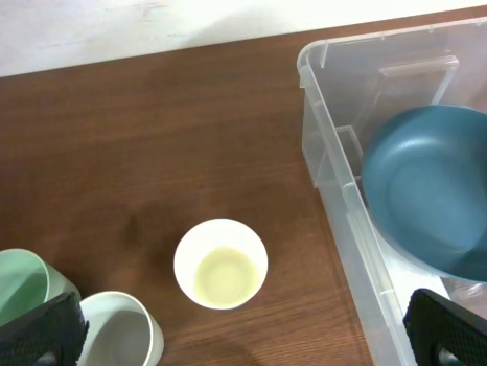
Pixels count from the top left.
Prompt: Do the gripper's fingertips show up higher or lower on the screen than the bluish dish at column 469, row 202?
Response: lower

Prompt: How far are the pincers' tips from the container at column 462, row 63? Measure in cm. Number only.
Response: 40.6

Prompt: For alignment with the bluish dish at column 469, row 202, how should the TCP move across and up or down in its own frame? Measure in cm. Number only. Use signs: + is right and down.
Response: 25.4, 11.1

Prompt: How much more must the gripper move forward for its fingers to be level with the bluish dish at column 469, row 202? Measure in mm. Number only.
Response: 271

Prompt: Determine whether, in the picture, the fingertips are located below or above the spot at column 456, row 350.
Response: above

